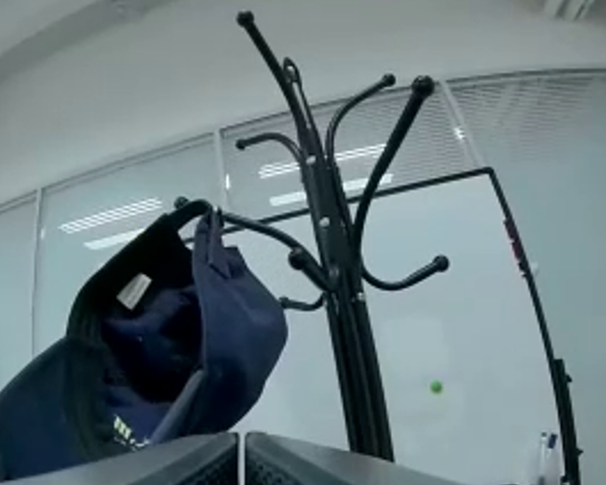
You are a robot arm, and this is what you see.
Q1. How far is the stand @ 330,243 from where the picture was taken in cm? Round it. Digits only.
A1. 42

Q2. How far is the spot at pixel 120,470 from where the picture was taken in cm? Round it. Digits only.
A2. 7

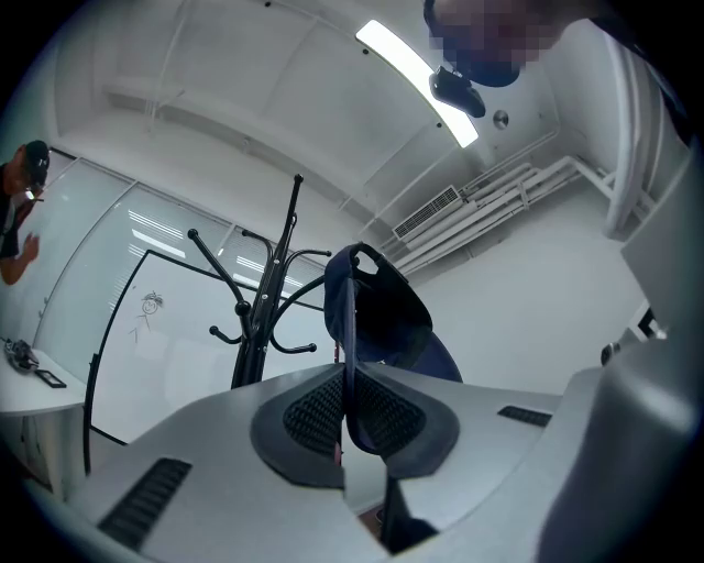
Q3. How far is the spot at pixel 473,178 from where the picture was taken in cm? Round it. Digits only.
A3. 169

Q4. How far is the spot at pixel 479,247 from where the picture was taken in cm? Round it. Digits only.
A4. 189

